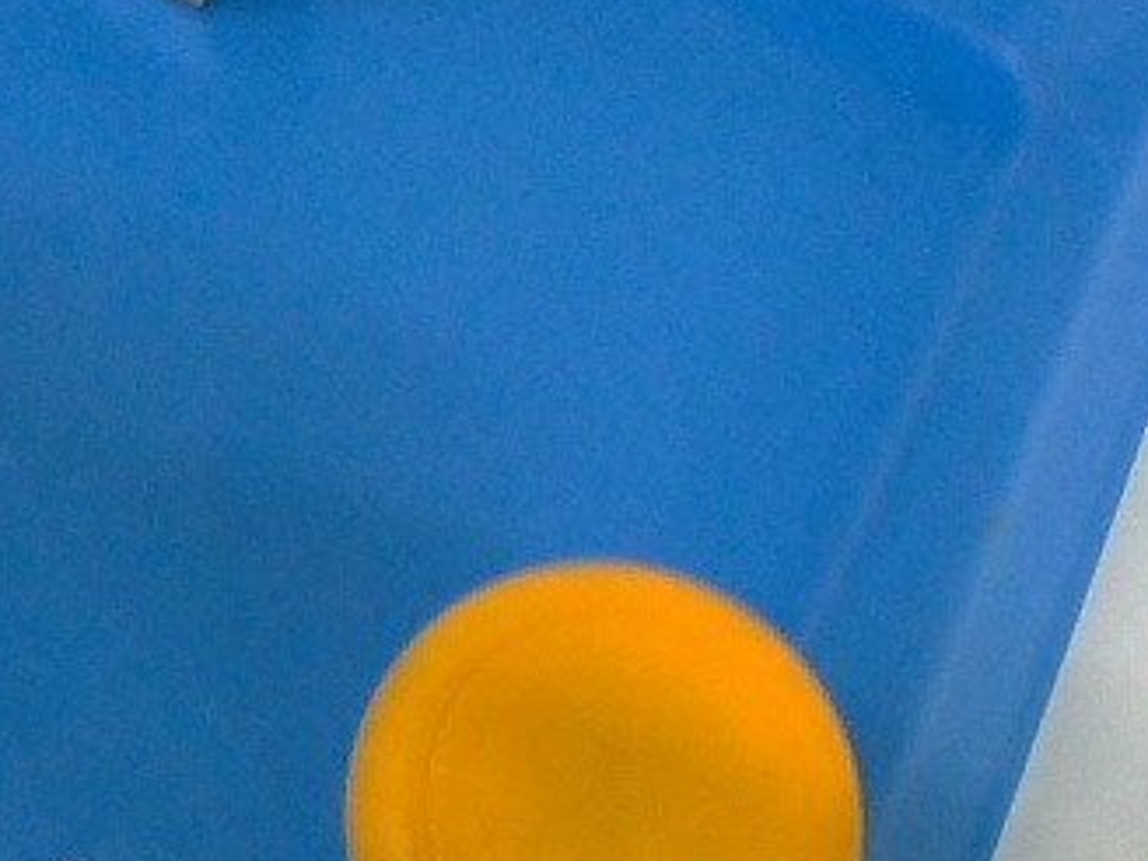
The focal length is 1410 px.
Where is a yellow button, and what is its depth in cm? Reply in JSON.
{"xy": [603, 820], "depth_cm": 10.1}
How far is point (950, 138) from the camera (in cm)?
21.9
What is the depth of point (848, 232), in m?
0.211
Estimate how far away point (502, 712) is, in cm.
10.2
